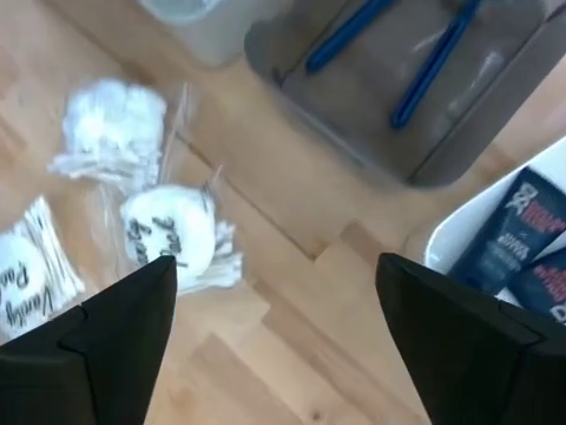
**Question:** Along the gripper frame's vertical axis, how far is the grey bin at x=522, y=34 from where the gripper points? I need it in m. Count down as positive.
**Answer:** -0.077

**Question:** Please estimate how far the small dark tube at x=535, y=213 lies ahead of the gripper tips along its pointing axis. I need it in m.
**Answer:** 0.133

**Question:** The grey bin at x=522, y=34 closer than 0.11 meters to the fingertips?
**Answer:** no

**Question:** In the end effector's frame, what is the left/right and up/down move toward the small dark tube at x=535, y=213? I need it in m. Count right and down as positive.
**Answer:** [0.173, 0.032]

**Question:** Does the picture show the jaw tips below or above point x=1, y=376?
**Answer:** above

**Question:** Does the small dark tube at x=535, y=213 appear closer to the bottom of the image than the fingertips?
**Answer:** no

